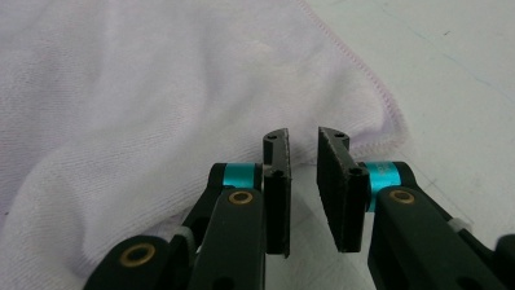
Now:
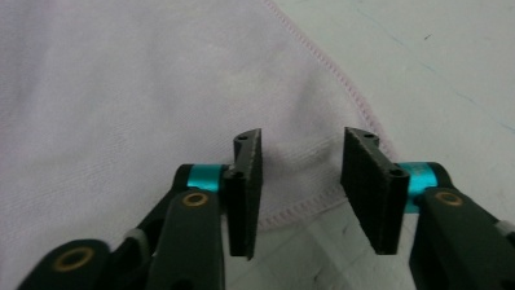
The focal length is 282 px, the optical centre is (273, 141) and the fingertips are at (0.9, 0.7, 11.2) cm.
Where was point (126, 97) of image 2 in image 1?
[184, 82]
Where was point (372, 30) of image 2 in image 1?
[397, 27]
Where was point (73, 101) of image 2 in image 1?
[137, 83]
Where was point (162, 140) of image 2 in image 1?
[213, 119]
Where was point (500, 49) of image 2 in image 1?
[511, 43]
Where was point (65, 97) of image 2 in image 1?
[130, 80]
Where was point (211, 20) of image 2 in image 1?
[257, 21]
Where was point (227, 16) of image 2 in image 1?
[270, 19]
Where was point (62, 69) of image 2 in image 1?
[127, 56]
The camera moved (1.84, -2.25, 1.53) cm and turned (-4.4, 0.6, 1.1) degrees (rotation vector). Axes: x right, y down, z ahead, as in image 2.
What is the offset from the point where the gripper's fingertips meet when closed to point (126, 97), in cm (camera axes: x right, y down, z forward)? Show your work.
In image 1: (184, 82)
Lens distortion: small
Without the rotation = (184, 82) rotated by (4.4, -0.6, -1.1) degrees = (178, 61)
Shift in x = 178 - 126 = 52 px
Pixels from centre = 178 - 273 = -95 px
Depth = (focal length * move right - pixels from centre * move ahead) / shift = (282 * 1.84 - (-95) * 1.53) / 52 = (518.88 - (-145.35)) / 52 = 664.23 / 52 = 12.8 cm
Right of the camera = (x - centre x) * depth / focal length = (126 - 273) * 12.8 / 282 = -6.7 cm
Down from the camera = (y - centre y) * depth / focal length = (97 - 141) * 12.8 / 282 = -2.0 cm
Offset = (right, down, depth) - fingertips = (-6.7, -2.0, 12.8) - (0.9, 0.7, 11.2) = (-7.6, -2.7, 1.6) cm
Would closing now pinch that exact spot? no
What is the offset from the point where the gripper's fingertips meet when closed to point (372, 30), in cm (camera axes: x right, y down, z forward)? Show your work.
In image 1: (397, 27)
Lens distortion: small
Without the rotation = (397, 27) rotated by (4.4, -0.6, -1.1) degrees = (395, -1)
Shift in y = -1 - 30 = -31 px
Pixels from centre = -1 - 141 = -142 px
Depth = (focal length * move down - pixels from centre * move ahead) / shift = (282 * (-2.25) - (-142) * 1.53) / (-31) = (-634.5 - (-217.26)) / (-31) = -417.24 / (-31) = 13.5 cm
Right of the camera = (x - centre x) * depth / focal length = (372 - 273) * 13.5 / 282 = 4.7 cm
Down from the camera = (y - centre y) * depth / focal length = (30 - 141) * 13.5 / 282 = -5.3 cm
Offset = (right, down, depth) - fingertips = (4.7, -5.3, 13.5) - (0.9, 0.7, 11.2) = (3.8, -6.0, 2.3) cm
Would closing now pinch that exact spot? no
